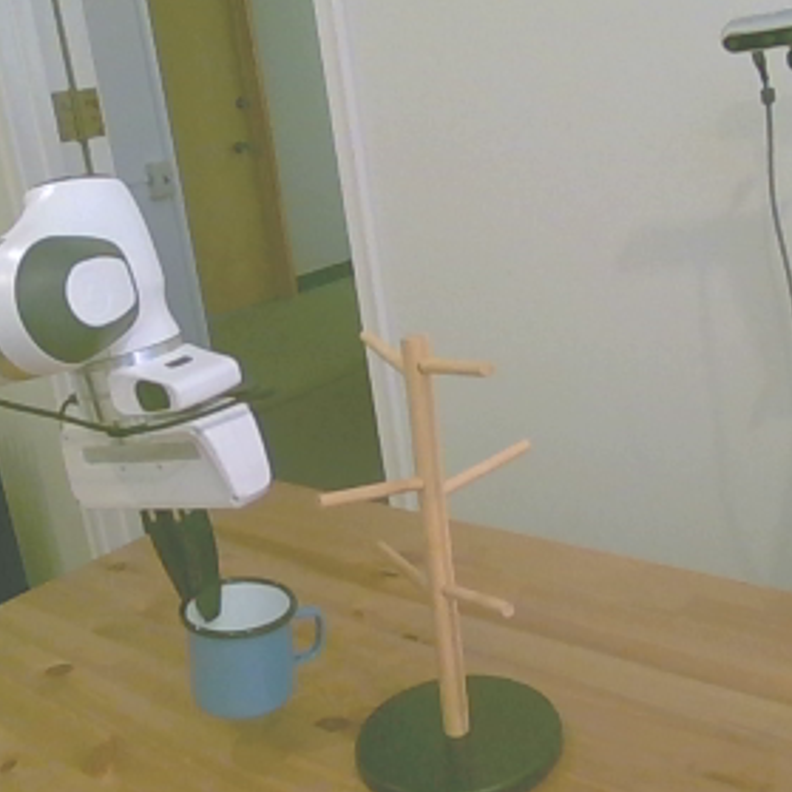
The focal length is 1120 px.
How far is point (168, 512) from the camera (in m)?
0.856
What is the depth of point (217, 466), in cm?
79.5
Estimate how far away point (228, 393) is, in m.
0.812
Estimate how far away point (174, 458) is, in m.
0.822
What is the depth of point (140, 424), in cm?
82.5
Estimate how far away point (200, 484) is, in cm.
81.3
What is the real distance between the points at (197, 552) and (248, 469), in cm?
10.4
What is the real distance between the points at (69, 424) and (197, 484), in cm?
14.2
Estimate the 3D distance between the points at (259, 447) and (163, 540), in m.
0.130
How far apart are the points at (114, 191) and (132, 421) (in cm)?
16.8
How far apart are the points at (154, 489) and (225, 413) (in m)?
0.099
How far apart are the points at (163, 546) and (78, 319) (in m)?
0.231
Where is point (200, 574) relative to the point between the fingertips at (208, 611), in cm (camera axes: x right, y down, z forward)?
-0.2, -3.3, -2.2
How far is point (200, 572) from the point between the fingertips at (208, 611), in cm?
4.2
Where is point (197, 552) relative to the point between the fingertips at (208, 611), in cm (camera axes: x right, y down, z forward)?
-0.4, -5.2, -2.6
